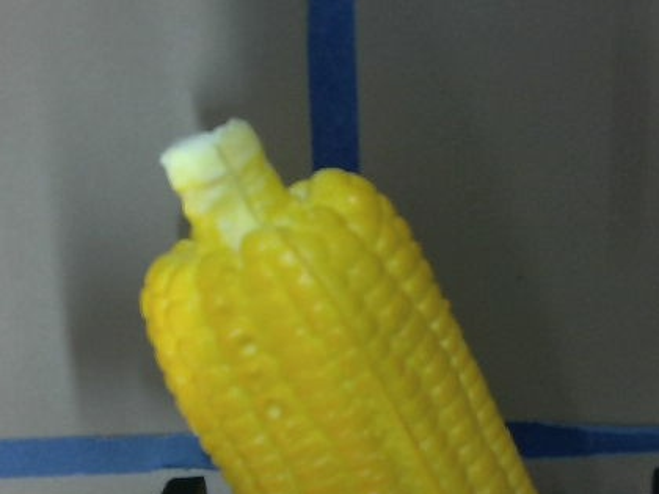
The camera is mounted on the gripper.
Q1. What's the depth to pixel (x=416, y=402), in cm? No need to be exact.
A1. 12cm

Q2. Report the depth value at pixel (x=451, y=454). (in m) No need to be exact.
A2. 0.13m

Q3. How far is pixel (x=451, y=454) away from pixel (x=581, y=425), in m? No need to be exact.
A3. 0.06m

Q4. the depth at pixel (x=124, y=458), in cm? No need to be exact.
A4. 17cm

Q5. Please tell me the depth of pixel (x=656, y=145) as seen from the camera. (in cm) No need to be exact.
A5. 15cm

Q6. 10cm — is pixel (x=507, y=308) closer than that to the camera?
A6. No

